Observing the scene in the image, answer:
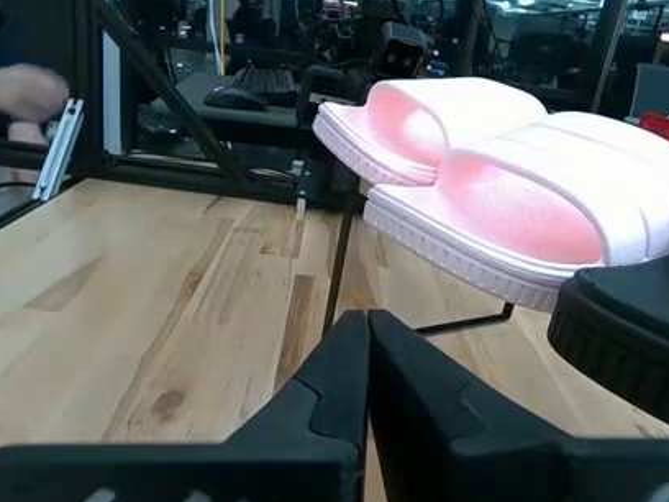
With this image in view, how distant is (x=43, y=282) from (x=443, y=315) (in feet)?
1.204

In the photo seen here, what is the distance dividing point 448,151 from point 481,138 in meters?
0.021

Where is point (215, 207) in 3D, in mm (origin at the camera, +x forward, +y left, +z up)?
(702, 158, 58)

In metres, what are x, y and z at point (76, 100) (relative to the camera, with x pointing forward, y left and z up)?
(0.706, 0.350, 0.203)

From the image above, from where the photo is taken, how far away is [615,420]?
399 millimetres

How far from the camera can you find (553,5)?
355.6cm

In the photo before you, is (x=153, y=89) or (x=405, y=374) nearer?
(x=405, y=374)

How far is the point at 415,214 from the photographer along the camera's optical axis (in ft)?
0.774

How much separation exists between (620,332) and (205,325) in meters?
0.345

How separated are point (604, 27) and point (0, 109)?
3.897m

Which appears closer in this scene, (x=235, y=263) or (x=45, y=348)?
(x=45, y=348)

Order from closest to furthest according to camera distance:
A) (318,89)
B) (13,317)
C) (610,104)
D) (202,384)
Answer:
(202,384)
(13,317)
(318,89)
(610,104)

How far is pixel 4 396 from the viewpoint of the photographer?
0.329 meters

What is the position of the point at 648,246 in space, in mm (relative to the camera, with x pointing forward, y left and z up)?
(214, -125, 2)

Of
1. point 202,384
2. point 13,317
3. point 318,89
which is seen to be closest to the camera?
point 202,384

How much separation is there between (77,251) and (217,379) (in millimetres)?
249

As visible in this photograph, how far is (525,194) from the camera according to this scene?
0.236 meters

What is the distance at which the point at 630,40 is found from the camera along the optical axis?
360.3 cm

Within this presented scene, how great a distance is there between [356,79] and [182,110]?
29.7cm

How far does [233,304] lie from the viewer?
477 millimetres

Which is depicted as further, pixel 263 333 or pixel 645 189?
pixel 263 333

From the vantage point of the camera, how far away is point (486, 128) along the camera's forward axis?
0.282m

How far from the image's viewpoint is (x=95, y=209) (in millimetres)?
642
